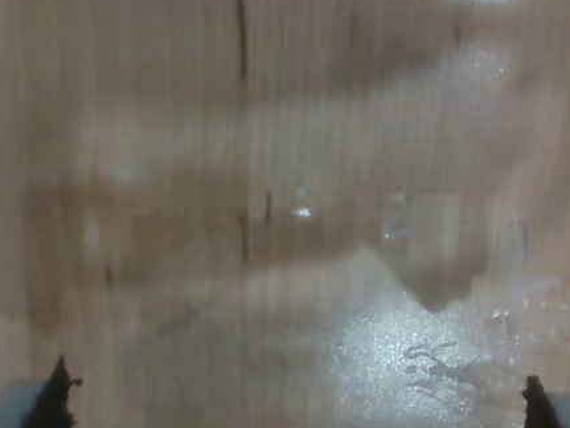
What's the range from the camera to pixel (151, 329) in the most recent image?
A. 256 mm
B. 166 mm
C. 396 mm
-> B. 166 mm
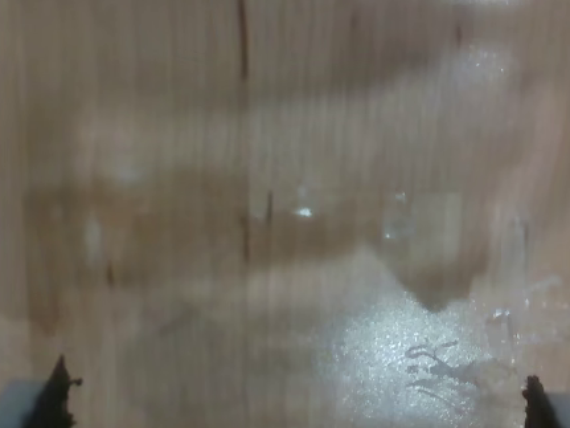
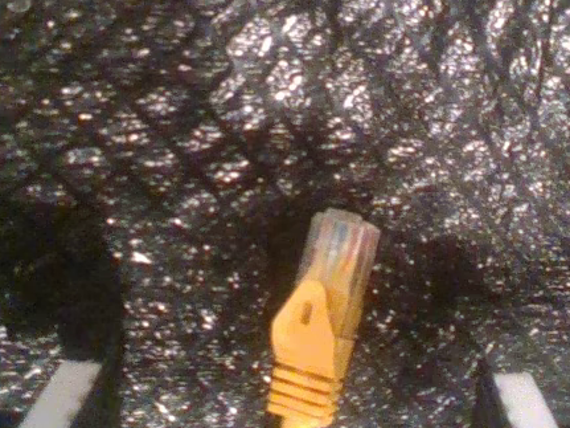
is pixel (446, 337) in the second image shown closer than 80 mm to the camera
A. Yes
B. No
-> B. No
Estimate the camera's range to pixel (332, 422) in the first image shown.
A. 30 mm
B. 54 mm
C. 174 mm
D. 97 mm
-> C. 174 mm
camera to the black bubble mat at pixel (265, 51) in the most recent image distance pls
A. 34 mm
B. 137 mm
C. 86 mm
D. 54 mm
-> B. 137 mm
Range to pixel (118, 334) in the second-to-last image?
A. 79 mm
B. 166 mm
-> B. 166 mm
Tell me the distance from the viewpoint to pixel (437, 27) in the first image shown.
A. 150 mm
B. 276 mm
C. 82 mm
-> A. 150 mm
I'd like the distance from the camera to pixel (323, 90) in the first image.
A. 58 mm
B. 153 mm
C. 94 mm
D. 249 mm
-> B. 153 mm
